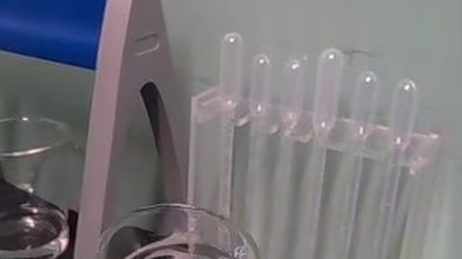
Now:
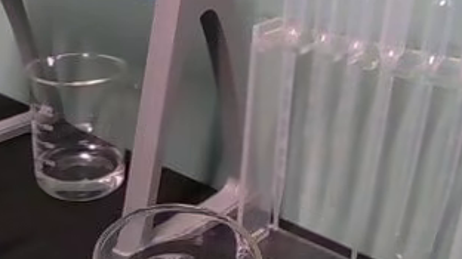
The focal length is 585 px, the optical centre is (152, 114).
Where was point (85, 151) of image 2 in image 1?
[27, 216]
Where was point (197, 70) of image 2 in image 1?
[138, 133]
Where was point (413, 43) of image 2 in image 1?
[344, 112]
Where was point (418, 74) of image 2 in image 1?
[349, 145]
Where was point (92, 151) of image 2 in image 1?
[35, 215]
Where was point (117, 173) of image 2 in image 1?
[62, 236]
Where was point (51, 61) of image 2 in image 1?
out of view
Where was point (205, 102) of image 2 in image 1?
[146, 164]
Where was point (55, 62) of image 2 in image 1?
out of view
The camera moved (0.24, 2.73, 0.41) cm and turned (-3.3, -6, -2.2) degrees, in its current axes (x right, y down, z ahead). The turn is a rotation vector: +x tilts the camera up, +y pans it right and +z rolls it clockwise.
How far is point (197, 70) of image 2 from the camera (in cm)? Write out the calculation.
Match in image 1: (138, 133)
Lens distortion: small
With the camera's turn undone = (138, 133) rotated by (3.3, 6, 2.2) degrees = (199, 100)
Shift in y = 100 - 70 = 30 px
Pixels from centre = 100 - 114 = -14 px
Depth = (focal length × move down - pixels from centre × move ahead) / shift = (585 × 2.73 - (-14) × 0.41) / 30 = (1597.05 - (-5.74)) / 30 = 1602.79 / 30 = 53.4 cm
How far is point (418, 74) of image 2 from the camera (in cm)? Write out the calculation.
Match in image 1: (349, 145)
Lens distortion: small
With the camera's turn undone = (349, 145) rotated by (3.3, 6, 2.2) degrees = (419, 121)
Shift in y = 121 - 74 = 47 px
Pixels from centre = 121 - 114 = 7 px
Depth = (focal length × move down - pixels from centre × move ahead) / shift = (585 × 2.73 - 7 × 0.41) / 47 = (1597.05 - 2.87) / 47 = 1594.18 / 47 = 33.9 cm
